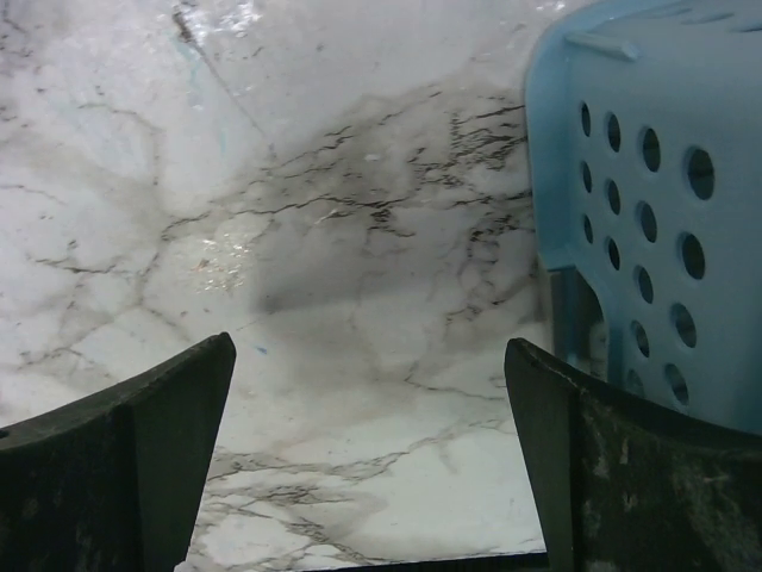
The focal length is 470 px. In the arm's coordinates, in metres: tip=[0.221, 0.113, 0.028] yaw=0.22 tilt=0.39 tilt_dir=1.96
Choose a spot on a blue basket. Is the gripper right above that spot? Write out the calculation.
Blue basket: pixel (644, 89)
Where the gripper would land: (371, 321)
Offset right in the image ≈ 0.059 m
Offset up in the image ≈ 0.079 m
Image right, in the arm's axes = (cos(yaw), sin(yaw)) = (cos(0.22), sin(0.22)) = (0.976, 0.218)
Image up, in the arm's axes = (-sin(yaw), cos(yaw)) = (-0.218, 0.976)
Move = offset right * image right + offset up * image up = 0.059 * (0.976, 0.218) + 0.079 * (-0.218, 0.976) = (0.040, 0.090) m
Goal = tip + move = (0.221, 0.113) + (0.040, 0.090) = (0.261, 0.203) m
Length of the move = sqrt(0.040^2 + 0.090^2) = 0.098 m
Lined up (within 0.02 m)? 0.098 >= 0.02, so no
